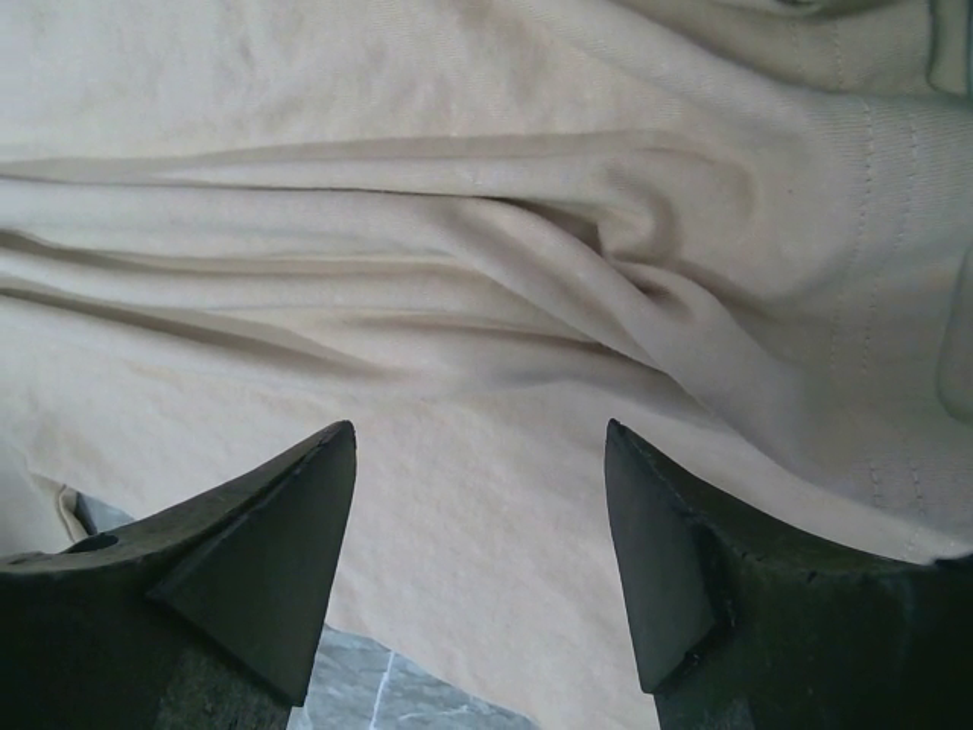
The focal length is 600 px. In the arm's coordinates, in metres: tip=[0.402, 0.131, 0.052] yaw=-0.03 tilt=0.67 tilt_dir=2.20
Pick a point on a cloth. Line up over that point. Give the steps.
Cloth: pixel (478, 231)
Going straight down, the gripper lands at: (535, 384)
Offset right in the picture ≈ -0.017 m
Offset up in the picture ≈ 0.044 m
Picture right, in the arm's axes = (cos(yaw), sin(yaw)) = (cos(-0.03), sin(-0.03)) = (1.000, -0.030)
Picture up, in the arm's axes = (-sin(yaw), cos(yaw)) = (0.030, 1.000)
Move = offset right × picture right + offset up × picture up = -0.017 × (1.000, -0.030) + 0.044 × (0.030, 1.000) = (-0.016, 0.045) m
Goal = tip + move = (0.402, 0.131) + (-0.016, 0.045) = (0.386, 0.176) m
Distance to move = √((-0.016)² + 0.045²) = 0.048 m
Lined up before the move (within 0.02 m)? 0.048 ≥ 0.02, so no
